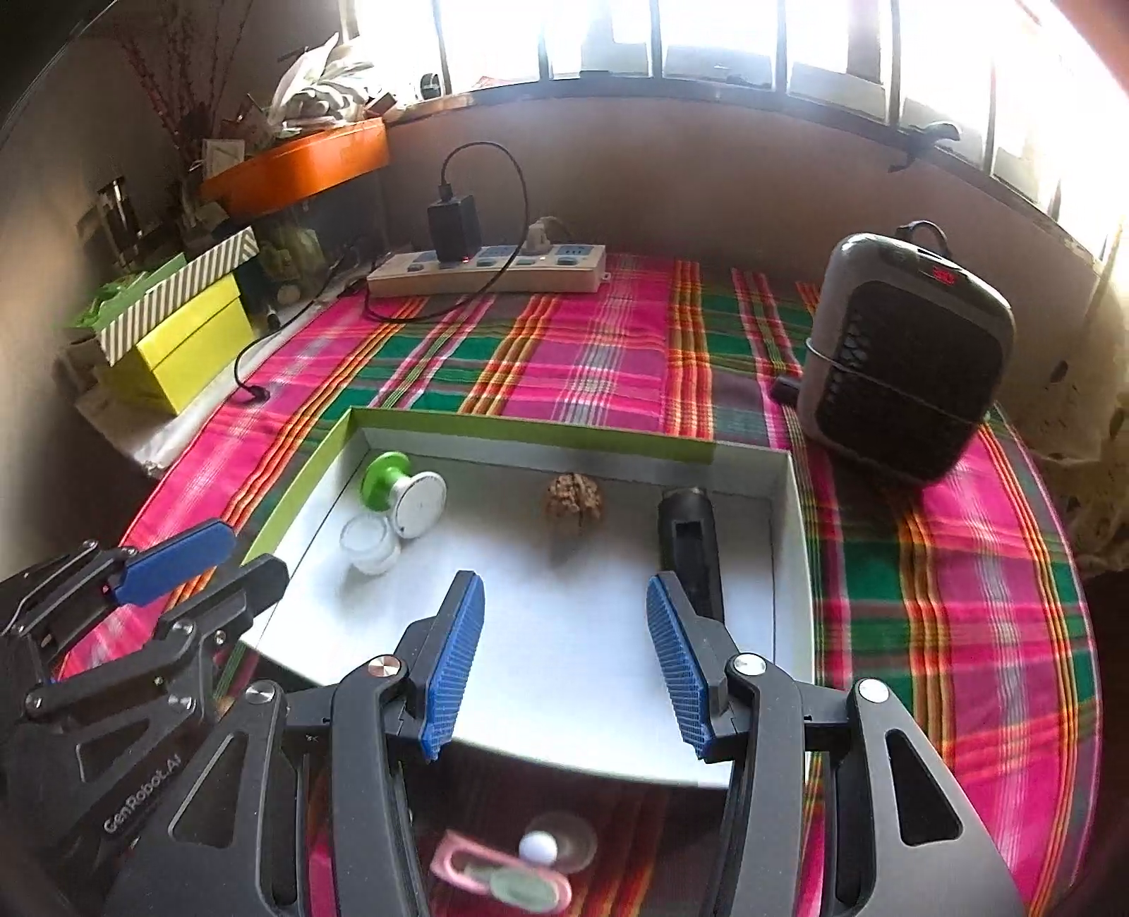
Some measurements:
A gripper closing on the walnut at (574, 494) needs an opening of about 1.1 in.
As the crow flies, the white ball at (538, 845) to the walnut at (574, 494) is 5.6 in.
